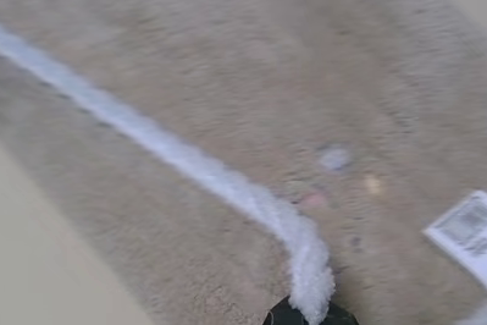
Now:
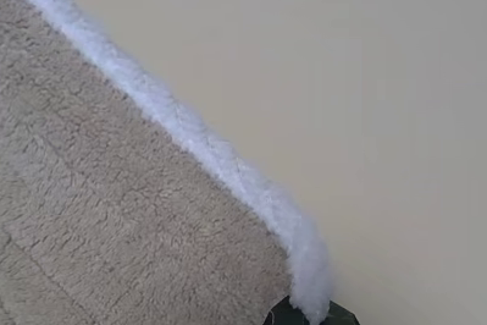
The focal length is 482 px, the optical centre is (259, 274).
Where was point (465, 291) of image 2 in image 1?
out of view
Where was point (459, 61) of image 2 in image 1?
out of view
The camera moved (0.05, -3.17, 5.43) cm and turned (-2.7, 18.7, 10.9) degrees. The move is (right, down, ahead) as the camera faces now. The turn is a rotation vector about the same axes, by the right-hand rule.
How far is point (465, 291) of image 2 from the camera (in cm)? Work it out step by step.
Same point in image 1: out of view, so can't triangulate
Depth by eye ≈ 17.2 cm
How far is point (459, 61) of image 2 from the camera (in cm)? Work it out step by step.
Same point in image 1: out of view, so can't triangulate
Depth by eye ≈ 20.0 cm
